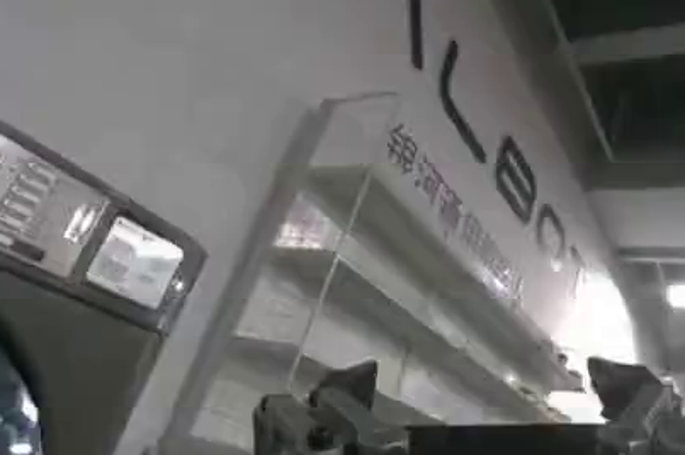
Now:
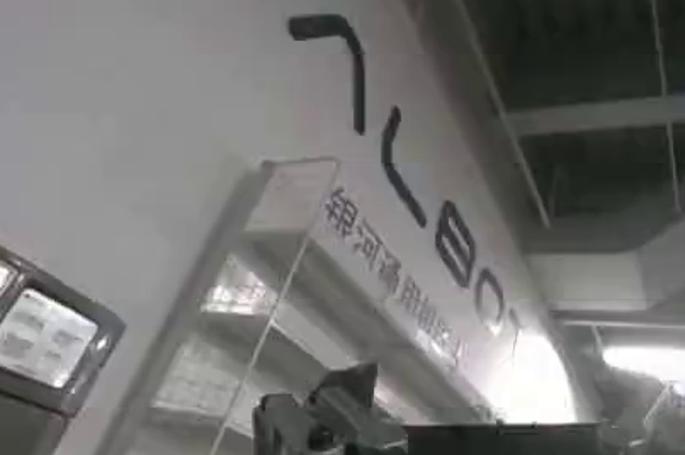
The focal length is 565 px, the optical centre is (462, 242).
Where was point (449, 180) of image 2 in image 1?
[508, 114]
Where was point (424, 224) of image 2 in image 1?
[483, 160]
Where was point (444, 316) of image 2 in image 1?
[505, 252]
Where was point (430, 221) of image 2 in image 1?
[490, 156]
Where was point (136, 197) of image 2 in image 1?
[207, 137]
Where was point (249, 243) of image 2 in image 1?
[314, 181]
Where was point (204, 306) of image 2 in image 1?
[275, 241]
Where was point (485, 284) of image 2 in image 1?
[546, 220]
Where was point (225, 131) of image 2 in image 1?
[286, 69]
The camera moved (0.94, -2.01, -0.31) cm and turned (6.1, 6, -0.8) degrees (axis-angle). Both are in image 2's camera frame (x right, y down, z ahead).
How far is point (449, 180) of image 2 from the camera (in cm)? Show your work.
Match in image 1: (508, 114)
Lens distortion: small
Without the rotation = (508, 114) rotated by (-6.1, -6, 0.8) degrees = (450, 177)
Disparity in y = 177 - 180 = -3 px, too small to triangulate
Depth by eye ≈ 372.5 cm
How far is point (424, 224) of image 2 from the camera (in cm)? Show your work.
Match in image 1: (483, 160)
Lens distortion: small
Without the rotation = (483, 160) rotated by (-6.1, -6, 0.8) degrees = (425, 221)
Disparity in y = 221 - 224 = -3 px, too small to triangulate
Depth by eye ≈ 341.0 cm
